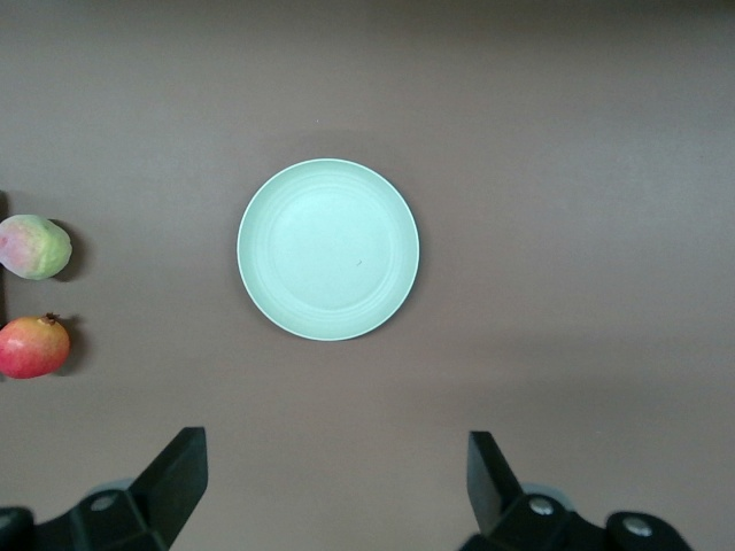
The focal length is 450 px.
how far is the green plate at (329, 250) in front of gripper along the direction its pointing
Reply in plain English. The remaining forward travel before the fingers are even with the green plate at (329, 250) is 41.0 centimeters.
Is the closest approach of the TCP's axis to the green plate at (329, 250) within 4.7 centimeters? no
